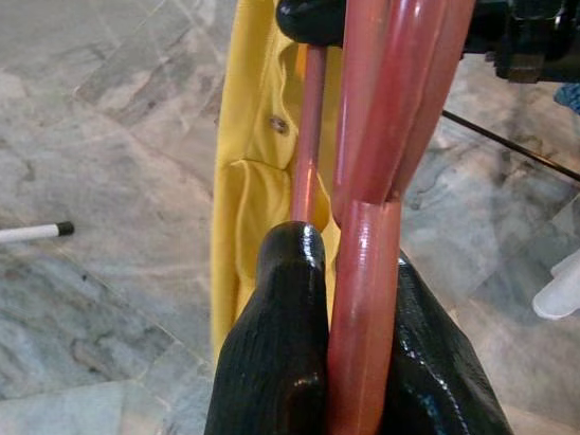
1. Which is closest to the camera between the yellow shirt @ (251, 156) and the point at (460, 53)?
the point at (460, 53)
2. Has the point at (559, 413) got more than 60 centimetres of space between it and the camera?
yep
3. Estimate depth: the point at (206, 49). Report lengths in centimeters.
127.5 centimetres
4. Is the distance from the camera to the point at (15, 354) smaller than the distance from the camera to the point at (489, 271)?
yep
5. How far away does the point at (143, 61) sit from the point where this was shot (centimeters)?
119.1 centimetres
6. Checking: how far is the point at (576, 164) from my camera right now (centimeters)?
127.3 centimetres
